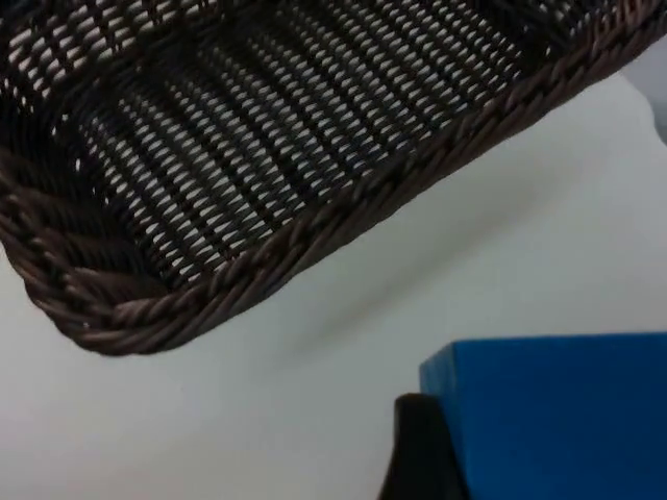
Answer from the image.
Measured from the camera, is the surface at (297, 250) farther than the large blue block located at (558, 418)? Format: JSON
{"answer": true}
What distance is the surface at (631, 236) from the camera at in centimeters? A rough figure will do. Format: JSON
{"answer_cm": 53}
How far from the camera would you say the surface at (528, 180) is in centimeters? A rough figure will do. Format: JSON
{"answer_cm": 56}
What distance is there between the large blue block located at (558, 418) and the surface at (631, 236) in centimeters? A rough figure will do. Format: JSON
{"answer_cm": 49}
